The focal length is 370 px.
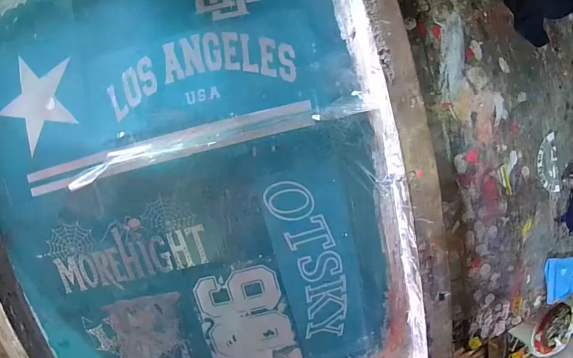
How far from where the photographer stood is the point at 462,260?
1.163 feet

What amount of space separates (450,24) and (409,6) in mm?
48

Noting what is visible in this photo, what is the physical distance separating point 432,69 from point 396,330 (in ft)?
0.890

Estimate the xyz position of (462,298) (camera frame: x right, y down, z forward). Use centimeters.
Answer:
(19.9, 13.6, 36.2)

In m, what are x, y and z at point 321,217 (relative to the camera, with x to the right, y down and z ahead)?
(0.031, 0.035, 0.328)

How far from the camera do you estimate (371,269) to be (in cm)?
34.3

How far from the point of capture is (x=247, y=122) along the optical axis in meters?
0.306

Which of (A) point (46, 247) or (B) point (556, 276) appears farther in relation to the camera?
(B) point (556, 276)

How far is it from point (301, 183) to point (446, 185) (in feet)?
0.492

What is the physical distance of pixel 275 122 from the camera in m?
0.309

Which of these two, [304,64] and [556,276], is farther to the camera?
[556,276]

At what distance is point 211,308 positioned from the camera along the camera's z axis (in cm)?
32.8

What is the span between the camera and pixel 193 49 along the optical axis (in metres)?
0.293

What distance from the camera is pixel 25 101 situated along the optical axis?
274 mm

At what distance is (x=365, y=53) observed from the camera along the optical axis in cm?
29.3

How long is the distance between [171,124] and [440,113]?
250 millimetres

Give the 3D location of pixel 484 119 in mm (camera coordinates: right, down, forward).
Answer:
(205, -60, 336)

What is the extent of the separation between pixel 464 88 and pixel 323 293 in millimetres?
246

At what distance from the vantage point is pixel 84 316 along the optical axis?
31.3 cm

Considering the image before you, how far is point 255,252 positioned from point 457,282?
224mm
